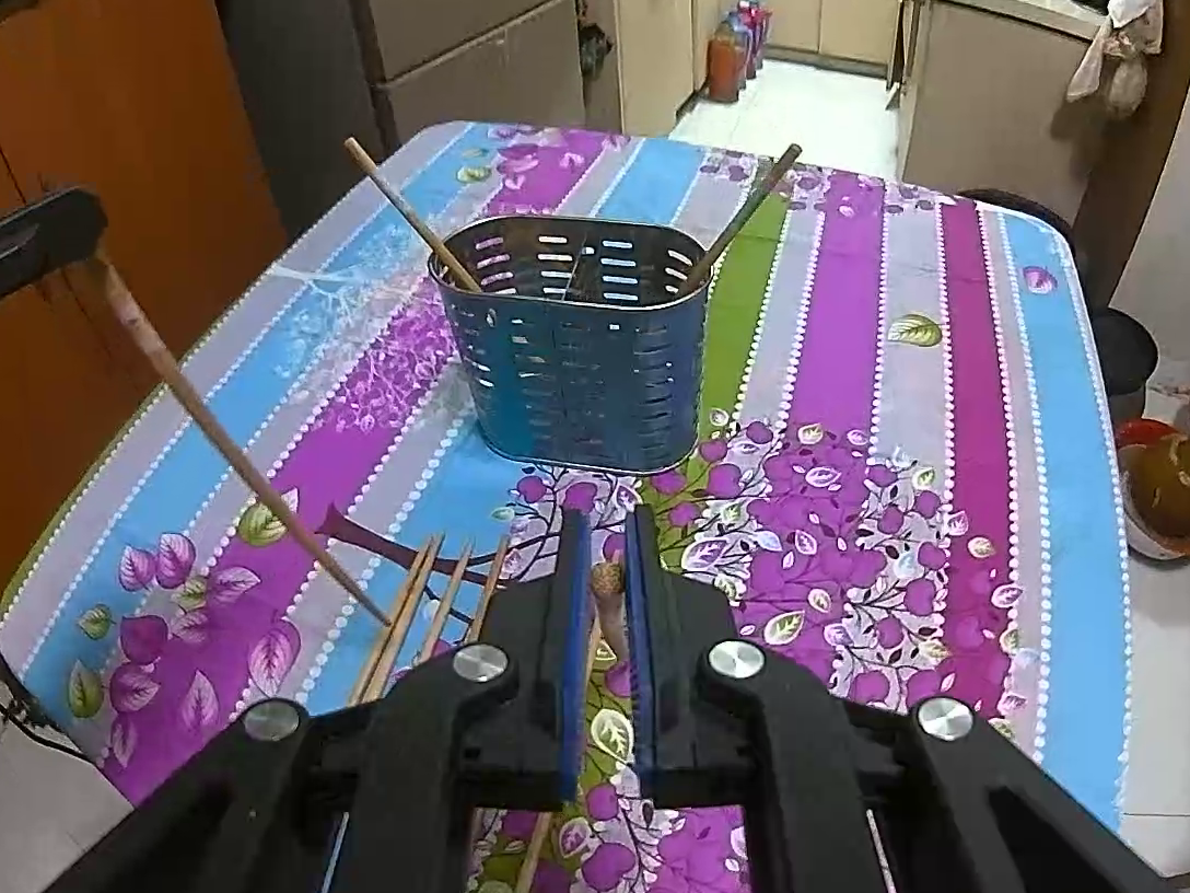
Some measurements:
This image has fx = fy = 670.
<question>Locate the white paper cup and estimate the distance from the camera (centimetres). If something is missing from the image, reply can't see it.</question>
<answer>can't see it</answer>
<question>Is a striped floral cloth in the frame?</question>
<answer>yes</answer>
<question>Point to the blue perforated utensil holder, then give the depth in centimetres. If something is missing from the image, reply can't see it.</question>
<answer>(573, 347), 35.5 centimeters</answer>
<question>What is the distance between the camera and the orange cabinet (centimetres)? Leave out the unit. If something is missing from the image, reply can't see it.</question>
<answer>62.9</answer>
